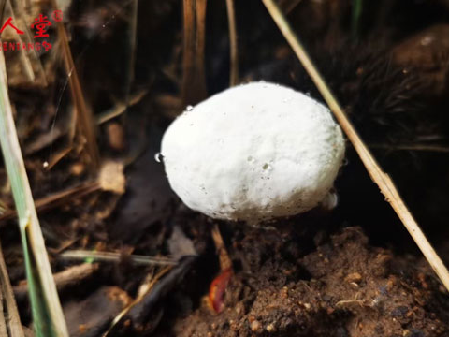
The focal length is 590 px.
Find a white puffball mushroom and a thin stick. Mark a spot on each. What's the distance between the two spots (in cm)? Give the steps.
White puffball mushroom: at (253, 153), depth ≈ 12.3 cm
Thin stick: at (117, 257), depth ≈ 14.4 cm
Difference in the image plane ≈ 4.1 cm
Depth difference = 14.4 - 12.3 = 2.1 cm
Distance = √(difference in the image plane² + depth difference²) = √(4.1² + 2.1²) = 4.6 cm
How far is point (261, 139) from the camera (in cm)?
12.4
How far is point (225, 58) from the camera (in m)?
0.17
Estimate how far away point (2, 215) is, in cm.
14.4
